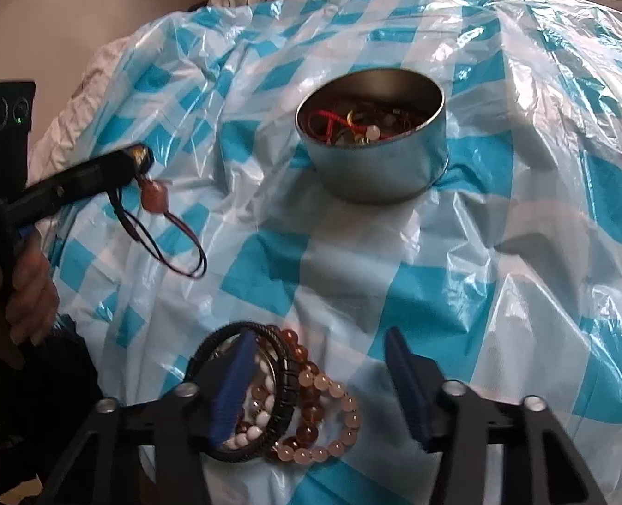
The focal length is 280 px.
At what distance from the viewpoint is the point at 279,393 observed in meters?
0.12

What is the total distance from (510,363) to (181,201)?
29.3 centimetres

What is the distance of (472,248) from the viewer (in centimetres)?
13.4

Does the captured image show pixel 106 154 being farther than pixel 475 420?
Yes

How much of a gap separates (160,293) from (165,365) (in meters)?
0.05

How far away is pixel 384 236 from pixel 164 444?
144 mm

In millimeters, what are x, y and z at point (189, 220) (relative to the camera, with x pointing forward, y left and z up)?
(239, 110, 29)

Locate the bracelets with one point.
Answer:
[281,398]

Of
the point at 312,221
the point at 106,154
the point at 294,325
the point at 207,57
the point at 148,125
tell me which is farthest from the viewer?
the point at 207,57

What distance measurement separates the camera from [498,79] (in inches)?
6.11

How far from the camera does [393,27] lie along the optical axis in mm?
273

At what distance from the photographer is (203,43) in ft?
1.29

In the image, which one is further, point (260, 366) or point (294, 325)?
point (294, 325)

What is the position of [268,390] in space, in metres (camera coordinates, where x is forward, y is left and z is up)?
(0.133, 0.023, -0.071)

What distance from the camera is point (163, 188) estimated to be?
0.410 ft

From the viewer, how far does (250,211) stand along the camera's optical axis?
0.22 m

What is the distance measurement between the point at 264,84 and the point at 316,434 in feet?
1.12

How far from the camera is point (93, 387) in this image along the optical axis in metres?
0.19
